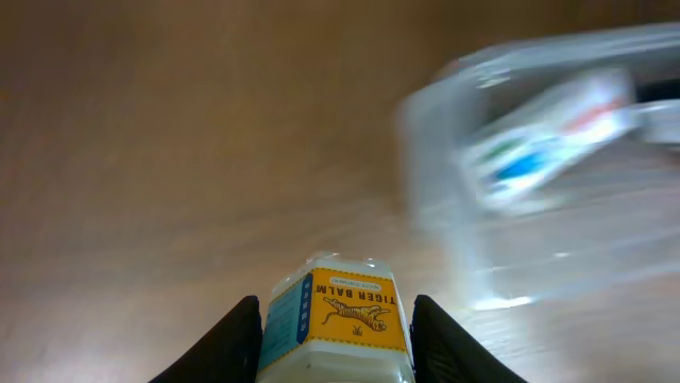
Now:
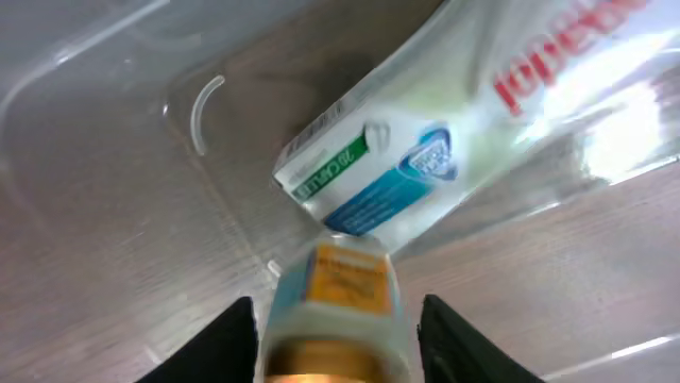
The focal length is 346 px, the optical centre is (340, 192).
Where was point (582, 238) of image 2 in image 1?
[552, 237]
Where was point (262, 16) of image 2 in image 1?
[446, 82]
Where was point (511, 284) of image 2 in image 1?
[515, 257]
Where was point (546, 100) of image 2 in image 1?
[564, 151]
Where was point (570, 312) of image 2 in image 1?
[539, 282]
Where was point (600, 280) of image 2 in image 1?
[556, 265]
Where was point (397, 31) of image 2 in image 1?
[499, 108]
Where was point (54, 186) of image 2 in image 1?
[304, 130]
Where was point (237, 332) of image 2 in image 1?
on the gripper
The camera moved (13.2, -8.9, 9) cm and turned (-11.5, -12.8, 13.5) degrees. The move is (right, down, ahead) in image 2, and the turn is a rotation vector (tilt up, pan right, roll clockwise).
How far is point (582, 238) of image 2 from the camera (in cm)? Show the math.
Match in image 1: (552, 237)
Lens distortion: small
Corrected for the turn = (552, 237) rotated by (11.5, 12.8, -13.5) degrees = (677, 98)
Parallax in y = 98 − 238 = -140 px
Pixels from centre = 98 − 192 = -94 px
Depth = (focal length × move down − pixels from centre × move ahead) ÷ parallax = (346 × (-8.9) − (-94) × 9) ÷ (-140) = (-3079.4 − (-846)) ÷ (-140) = -2233.4 ÷ (-140) = 16.0 cm
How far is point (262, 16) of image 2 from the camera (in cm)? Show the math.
Match in image 1: (446, 82)
Lens distortion: small
Corrected for the turn = (446, 82) rotated by (11.5, 12.8, -13.5) degrees = (509, -54)
Parallax in x = 509 − 262 = 247 px
Pixels from centre = 509 − 340 = 169 px
Depth = (focal length × move right − pixels from centre × move ahead) ÷ parallax = (346 × 13.2 − 169 × 9) ÷ 247 = (4567.2 − 1521) ÷ 247 = 3046.2 ÷ 247 = 12.3 cm
